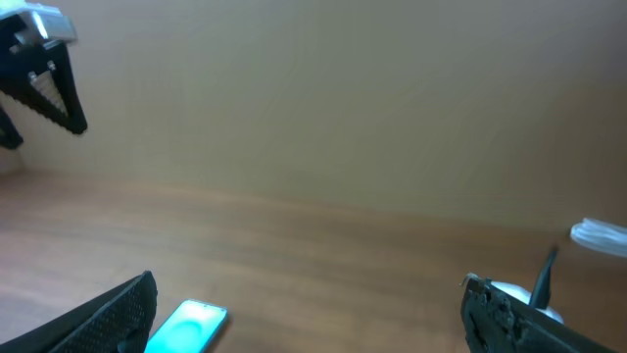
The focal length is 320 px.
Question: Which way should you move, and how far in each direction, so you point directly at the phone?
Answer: Move the gripper 147 millimetres to the left and 253 millimetres down.

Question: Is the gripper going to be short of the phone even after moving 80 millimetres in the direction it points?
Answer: yep

